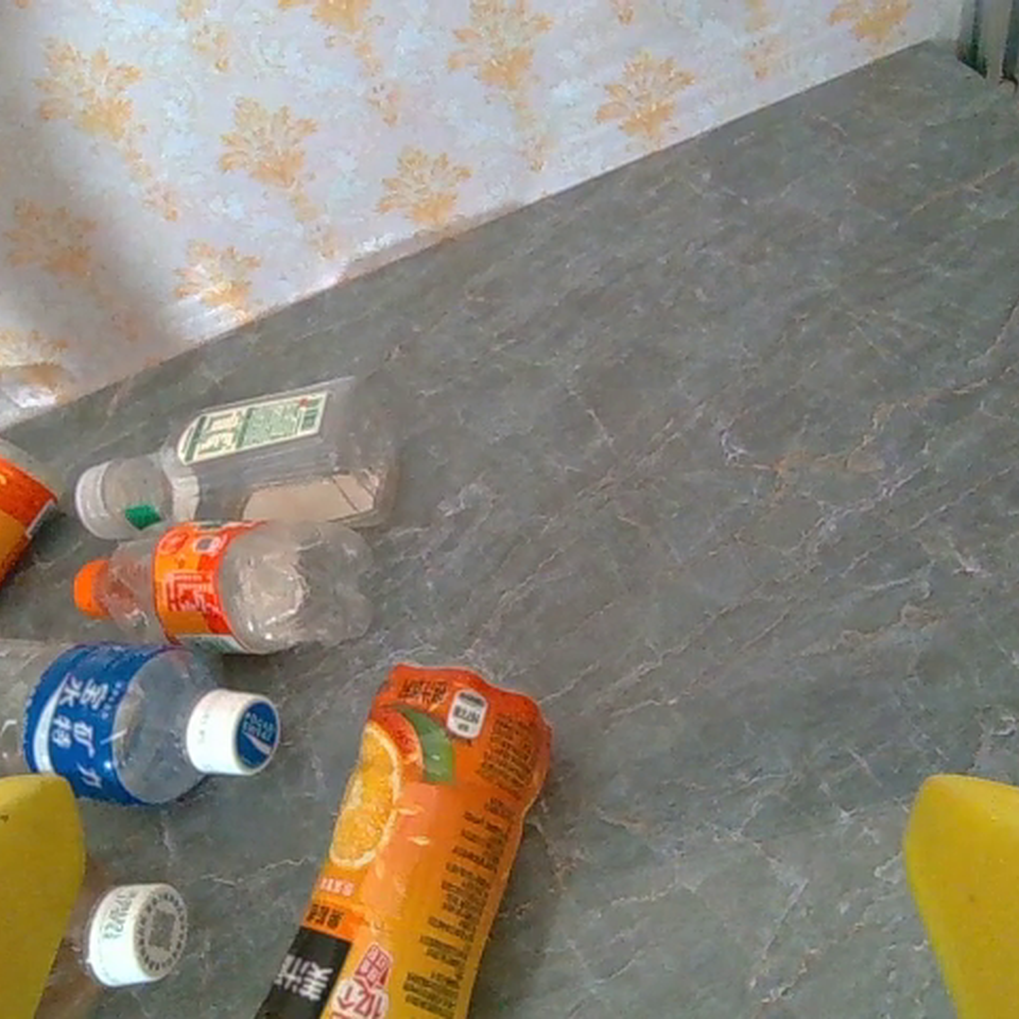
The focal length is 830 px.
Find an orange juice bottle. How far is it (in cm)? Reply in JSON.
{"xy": [421, 852], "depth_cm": 24.4}
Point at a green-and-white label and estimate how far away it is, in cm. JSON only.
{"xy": [264, 425], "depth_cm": 38.4}
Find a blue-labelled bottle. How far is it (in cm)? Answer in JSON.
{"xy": [100, 714], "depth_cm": 30.6}
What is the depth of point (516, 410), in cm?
42.0
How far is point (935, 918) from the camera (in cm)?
8.9
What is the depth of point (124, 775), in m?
0.306
